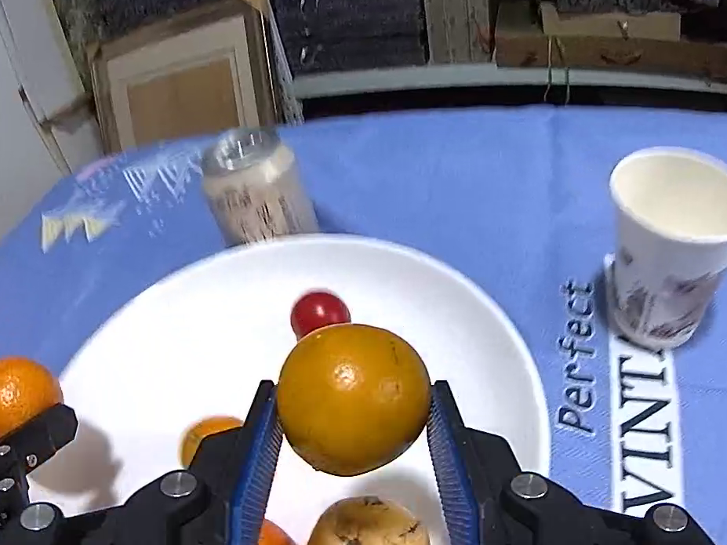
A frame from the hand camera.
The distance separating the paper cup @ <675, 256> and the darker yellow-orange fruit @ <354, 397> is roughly 154 millimeters.
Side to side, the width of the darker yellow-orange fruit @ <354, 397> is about 35 millimeters.
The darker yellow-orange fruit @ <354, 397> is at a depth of 101 millimeters.
